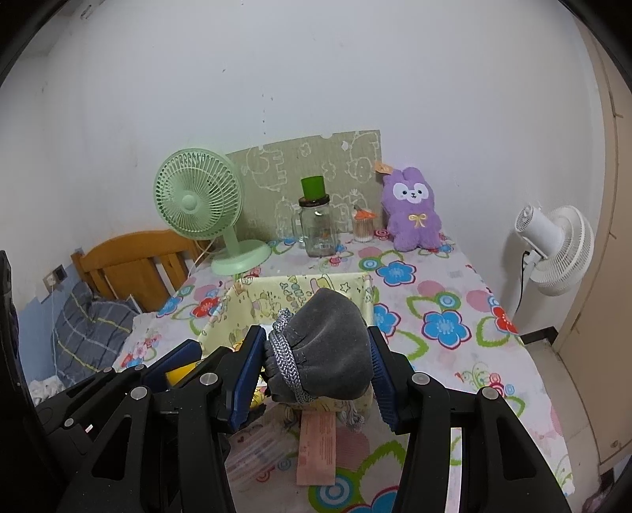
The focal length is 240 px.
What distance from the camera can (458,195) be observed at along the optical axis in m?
0.607

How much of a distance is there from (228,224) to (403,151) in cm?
48.6

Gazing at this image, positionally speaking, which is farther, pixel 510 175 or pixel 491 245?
pixel 491 245

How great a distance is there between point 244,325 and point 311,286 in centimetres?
11.9

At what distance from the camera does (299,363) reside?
0.331 ft

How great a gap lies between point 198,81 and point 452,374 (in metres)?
0.888

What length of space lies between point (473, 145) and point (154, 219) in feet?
3.518

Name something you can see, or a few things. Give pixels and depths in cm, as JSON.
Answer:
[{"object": "grey drawstring pouch", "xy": [328, 347], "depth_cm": 10.3}]

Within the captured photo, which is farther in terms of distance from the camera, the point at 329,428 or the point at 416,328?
the point at 416,328

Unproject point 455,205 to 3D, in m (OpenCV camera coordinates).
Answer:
(0.422, -0.194, 0.623)

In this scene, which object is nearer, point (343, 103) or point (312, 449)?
point (312, 449)

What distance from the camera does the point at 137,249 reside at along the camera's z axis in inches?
30.37

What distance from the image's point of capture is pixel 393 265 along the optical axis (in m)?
0.507

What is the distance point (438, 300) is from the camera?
38.6 cm

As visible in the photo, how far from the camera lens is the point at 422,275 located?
0.460m

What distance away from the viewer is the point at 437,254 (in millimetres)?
514

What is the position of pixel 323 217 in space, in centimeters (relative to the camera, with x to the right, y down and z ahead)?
(2.2, -12.1, 54.7)

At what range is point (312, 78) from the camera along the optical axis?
0.486 meters
